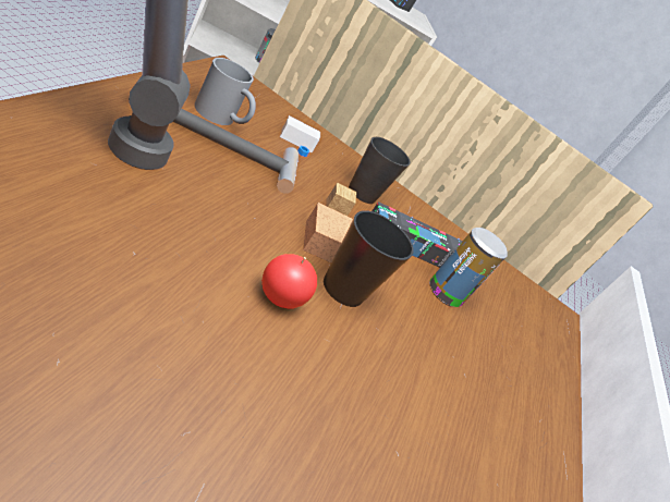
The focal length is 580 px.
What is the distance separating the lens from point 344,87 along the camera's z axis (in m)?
1.39

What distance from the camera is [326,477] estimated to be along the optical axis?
1.877ft

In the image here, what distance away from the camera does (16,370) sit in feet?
1.62

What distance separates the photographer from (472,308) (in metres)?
0.96

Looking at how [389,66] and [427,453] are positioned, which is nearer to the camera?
[427,453]

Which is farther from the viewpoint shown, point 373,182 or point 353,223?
point 373,182

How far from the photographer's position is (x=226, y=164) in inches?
35.42

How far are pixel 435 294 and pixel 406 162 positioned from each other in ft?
0.82

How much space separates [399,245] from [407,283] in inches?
5.45

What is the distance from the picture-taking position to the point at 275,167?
3.100 feet

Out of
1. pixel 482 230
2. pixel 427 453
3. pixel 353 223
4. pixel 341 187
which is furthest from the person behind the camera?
pixel 341 187

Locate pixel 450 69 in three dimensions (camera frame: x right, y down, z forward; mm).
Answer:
(256, -404, 1286)

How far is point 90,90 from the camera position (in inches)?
33.87

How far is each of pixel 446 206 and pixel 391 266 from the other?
71.8cm

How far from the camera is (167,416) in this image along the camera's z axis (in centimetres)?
53.3

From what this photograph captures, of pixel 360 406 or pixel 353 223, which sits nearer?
pixel 360 406

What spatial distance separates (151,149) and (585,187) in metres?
0.95

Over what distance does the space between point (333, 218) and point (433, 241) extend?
20.2 centimetres

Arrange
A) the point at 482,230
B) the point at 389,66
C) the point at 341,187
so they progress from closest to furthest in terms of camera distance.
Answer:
the point at 482,230, the point at 341,187, the point at 389,66

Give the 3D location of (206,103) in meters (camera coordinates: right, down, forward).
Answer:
(-0.212, -0.243, 0.962)

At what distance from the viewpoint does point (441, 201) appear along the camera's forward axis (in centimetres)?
141.6

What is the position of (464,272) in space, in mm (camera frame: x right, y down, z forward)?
(199, 33, 887)

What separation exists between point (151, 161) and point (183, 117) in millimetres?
150
